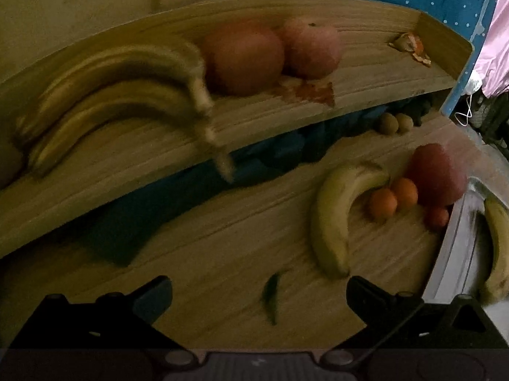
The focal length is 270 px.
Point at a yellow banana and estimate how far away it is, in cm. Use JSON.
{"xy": [335, 219], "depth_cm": 20.9}
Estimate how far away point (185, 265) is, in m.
0.209
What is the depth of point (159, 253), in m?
0.212
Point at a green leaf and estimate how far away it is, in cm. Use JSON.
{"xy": [272, 296], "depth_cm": 20.3}
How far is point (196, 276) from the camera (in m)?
0.206
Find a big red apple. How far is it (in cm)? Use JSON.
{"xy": [438, 175], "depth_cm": 22.2}
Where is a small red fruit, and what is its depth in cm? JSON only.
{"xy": [438, 217], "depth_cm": 23.1}
